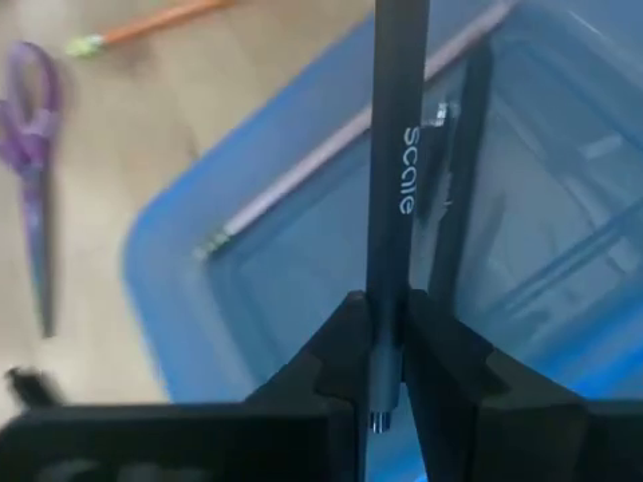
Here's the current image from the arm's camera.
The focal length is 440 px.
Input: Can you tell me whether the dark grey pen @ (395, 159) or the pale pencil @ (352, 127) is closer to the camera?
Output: dark grey pen
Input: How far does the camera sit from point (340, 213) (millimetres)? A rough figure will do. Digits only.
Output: 193
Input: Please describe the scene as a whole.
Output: A dark, slender object with white lettering is held between the black fingers of a gripper, over a blue container with a pale pencil and dark items inside. The container rests on a light wood-toned surface. Purple-handled scissors and an orange pencil lie on the surface beside it.
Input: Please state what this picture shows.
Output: The picture shows a black gripper holding a dark pen-like object above a blue container that holds a pencil and other dark, slender items.
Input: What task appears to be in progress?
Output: Moving a pen-like object into or out of a container.
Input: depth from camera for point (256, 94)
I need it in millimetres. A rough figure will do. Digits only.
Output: 233
